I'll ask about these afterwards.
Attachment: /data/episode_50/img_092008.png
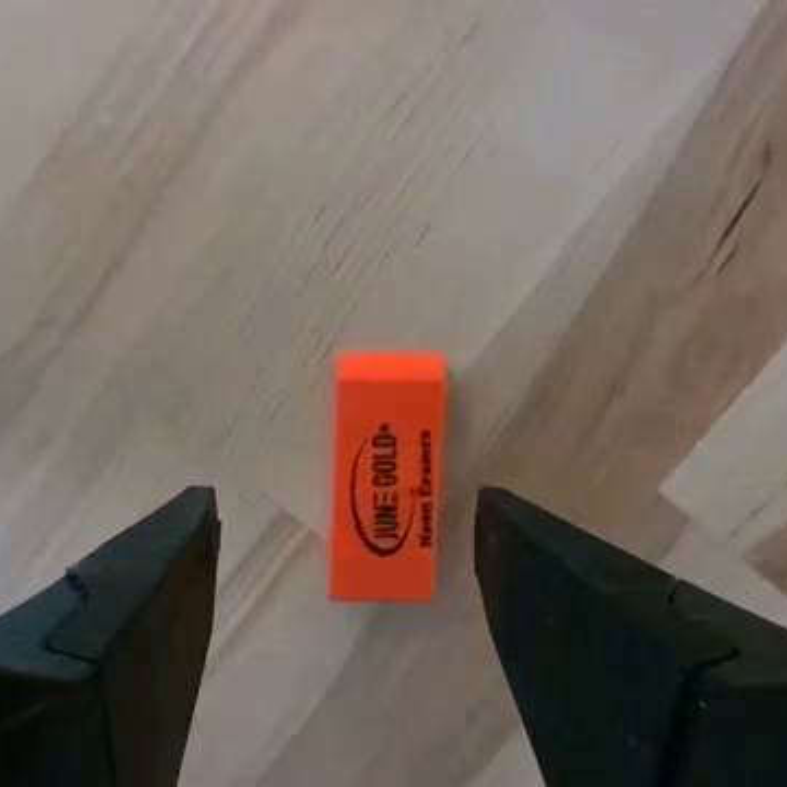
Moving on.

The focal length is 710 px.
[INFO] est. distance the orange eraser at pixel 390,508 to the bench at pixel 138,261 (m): 0.065
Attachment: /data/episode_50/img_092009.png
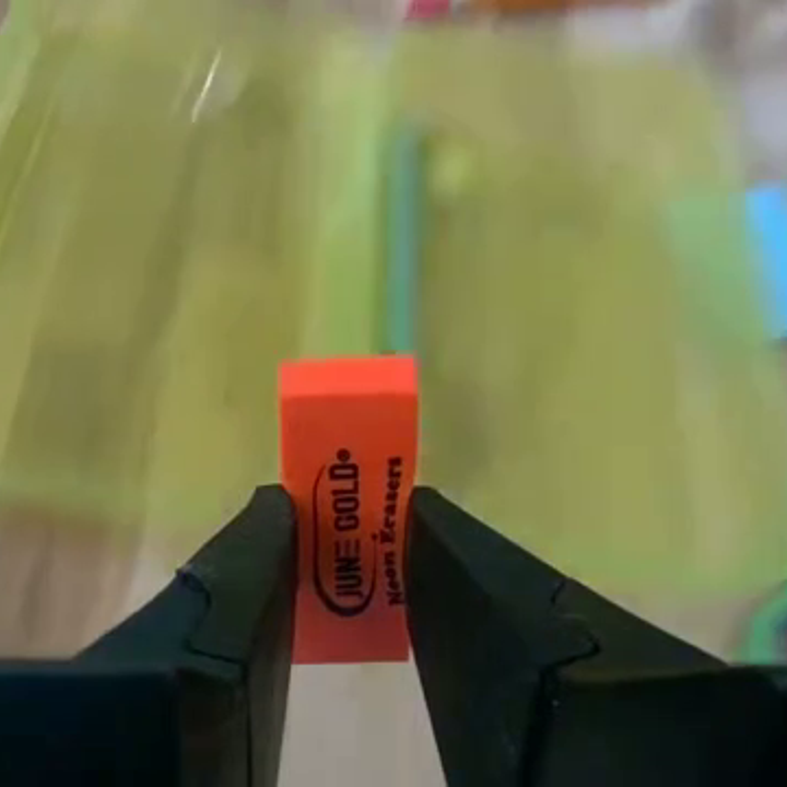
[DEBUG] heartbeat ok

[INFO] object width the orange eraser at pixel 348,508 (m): 0.016
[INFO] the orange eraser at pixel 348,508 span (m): 0.046
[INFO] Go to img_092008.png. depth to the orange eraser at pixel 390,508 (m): 0.126
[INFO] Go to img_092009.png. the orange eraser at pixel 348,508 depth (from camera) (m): 0.100
